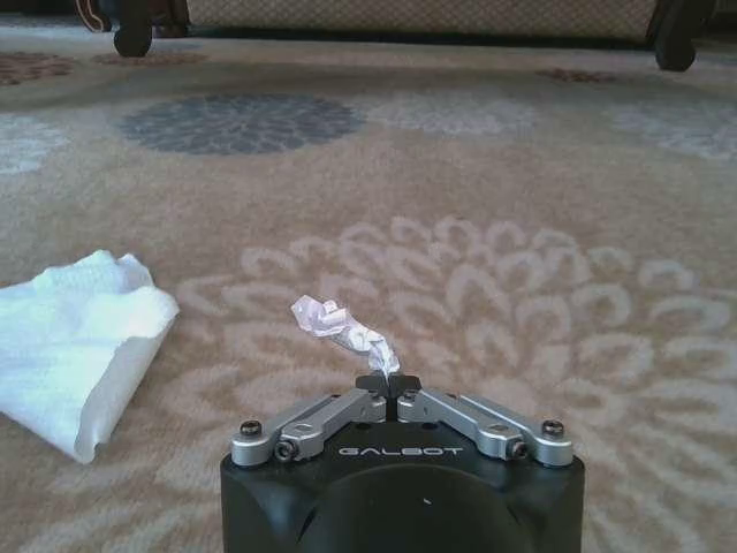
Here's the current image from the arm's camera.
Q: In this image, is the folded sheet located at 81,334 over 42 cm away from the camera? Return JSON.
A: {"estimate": false}
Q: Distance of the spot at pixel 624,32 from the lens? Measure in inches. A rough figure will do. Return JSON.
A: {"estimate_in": 62}
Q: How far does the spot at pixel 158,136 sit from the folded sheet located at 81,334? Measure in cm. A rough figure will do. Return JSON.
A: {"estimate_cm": 44}
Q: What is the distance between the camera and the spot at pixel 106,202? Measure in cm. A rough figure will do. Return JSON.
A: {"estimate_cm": 43}
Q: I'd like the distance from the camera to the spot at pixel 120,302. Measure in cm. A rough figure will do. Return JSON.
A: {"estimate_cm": 28}
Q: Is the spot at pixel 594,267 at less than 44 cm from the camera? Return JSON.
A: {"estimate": true}
